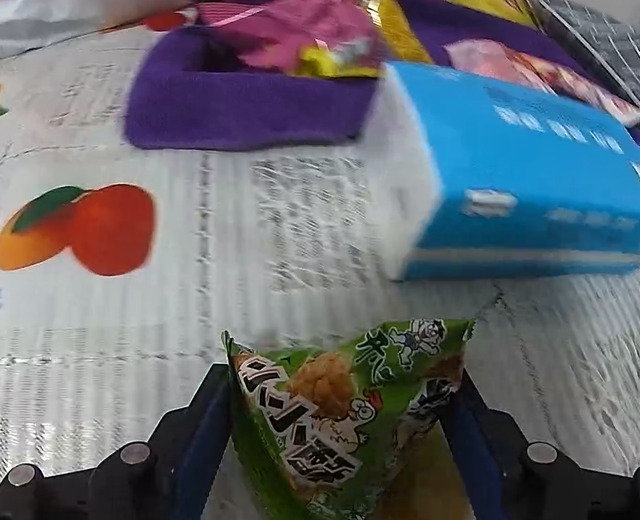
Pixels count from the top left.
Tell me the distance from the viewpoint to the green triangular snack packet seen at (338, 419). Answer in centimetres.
9.2 cm
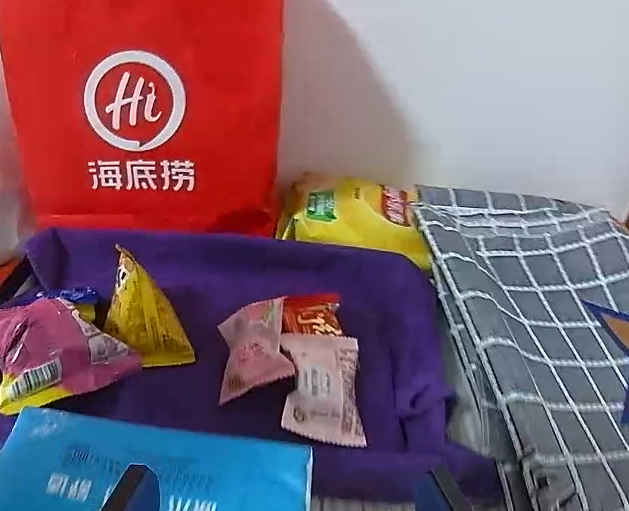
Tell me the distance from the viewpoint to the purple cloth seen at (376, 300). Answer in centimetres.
36.4 cm
